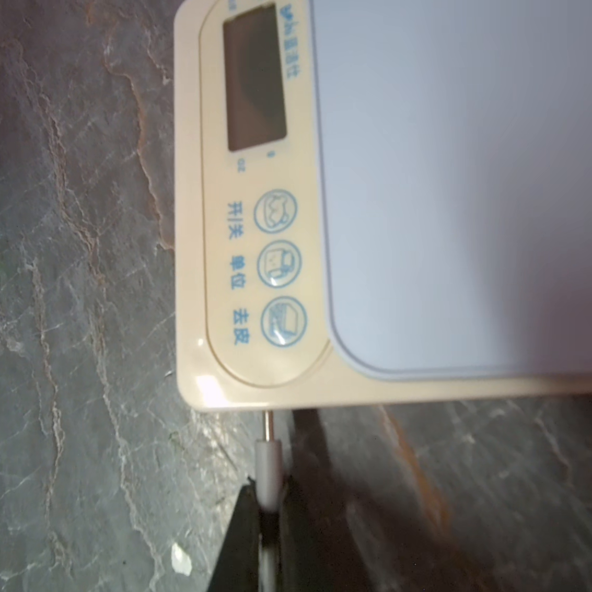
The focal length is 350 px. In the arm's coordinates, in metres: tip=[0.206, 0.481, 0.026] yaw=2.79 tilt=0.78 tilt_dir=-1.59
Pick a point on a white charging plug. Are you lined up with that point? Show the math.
White charging plug: at (269, 460)
Where the gripper would land if lowered straight down: (272, 499)
Gap right in the image ≈ 0.005 m
Gap up in the image ≈ 0.012 m
Image right, in the arm's axes = (cos(yaw), sin(yaw)) = (cos(2.79), sin(2.79)) = (-0.939, 0.344)
Image up, in the arm's axes = (-sin(yaw), cos(yaw)) = (-0.344, -0.939)
Move = gap right × image right + gap up × image up = 0.005 × (-0.939, 0.344) + 0.012 × (-0.344, -0.939) = (-0.009, -0.010) m
Goal = tip + move = (0.206, 0.481) + (-0.009, -0.010) = (0.197, 0.471) m
Distance to move = √((-0.009)² + (-0.010)²) = 0.013 m
Lined up (within 0.02 m)? 0.013 < 0.02, so yes
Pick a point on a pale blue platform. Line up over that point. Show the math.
Pale blue platform: at (524, 190)
Where the gripper would land if lowered straight down: (272, 499)
Gap right in the image ≈ 0.063 m
Gap up in the image ≈ 0.065 m
Image right, in the arm's axes = (cos(yaw), sin(yaw)) = (cos(2.79), sin(2.79)) = (-0.939, 0.344)
Image up, in the arm's axes = (-sin(yaw), cos(yaw)) = (-0.344, -0.939)
Move = gap right × image right + gap up × image up = 0.063 × (-0.939, 0.344) + 0.065 × (-0.344, -0.939) = (-0.082, -0.039) m
Goal = tip + move = (0.206, 0.481) + (-0.082, -0.039) = (0.124, 0.442) m
Distance to move = √((-0.082)² + (-0.039)²) = 0.091 m
Already lined up (within 0.02 m)? 0.091 ≥ 0.02, so no
